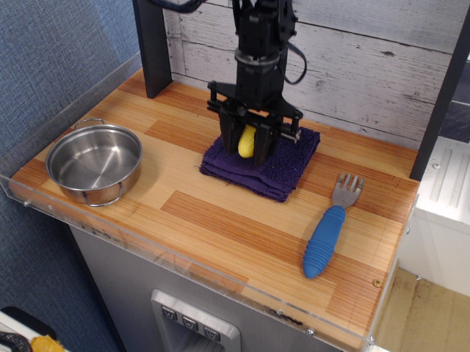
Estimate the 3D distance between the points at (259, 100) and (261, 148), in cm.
4.9
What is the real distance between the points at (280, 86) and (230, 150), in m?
0.08
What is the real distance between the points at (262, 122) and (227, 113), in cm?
3.7
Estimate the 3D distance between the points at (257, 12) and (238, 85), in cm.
6.6
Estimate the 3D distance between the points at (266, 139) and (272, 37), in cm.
9.4
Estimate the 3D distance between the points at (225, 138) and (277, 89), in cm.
7.3
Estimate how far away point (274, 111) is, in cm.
40.7
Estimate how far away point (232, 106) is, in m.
0.44
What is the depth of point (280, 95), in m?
0.43
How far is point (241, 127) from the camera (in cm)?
46.5
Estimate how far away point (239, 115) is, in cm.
43.9
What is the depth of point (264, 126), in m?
0.42
